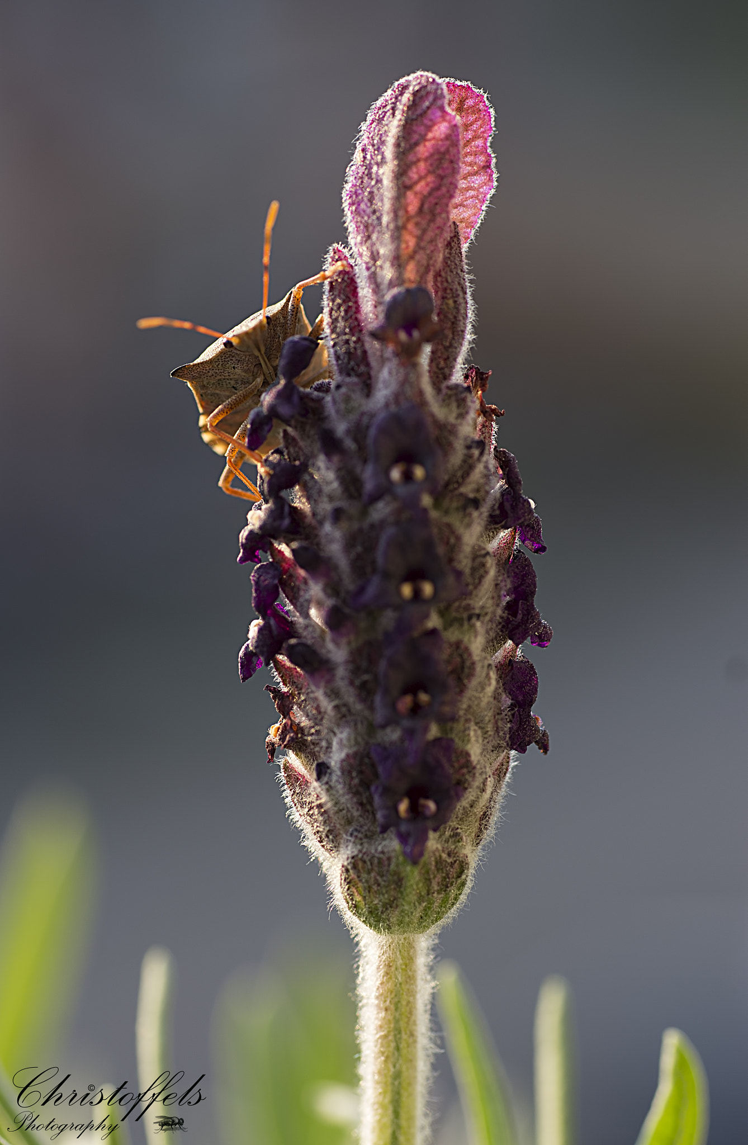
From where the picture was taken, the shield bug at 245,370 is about 7.3 centimeters away.
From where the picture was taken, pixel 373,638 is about 5.4 centimeters away.
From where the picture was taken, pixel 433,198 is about 5.5 centimeters away.
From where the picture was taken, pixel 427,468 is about 5.1 centimeters away.
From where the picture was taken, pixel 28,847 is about 9.0 centimeters away.
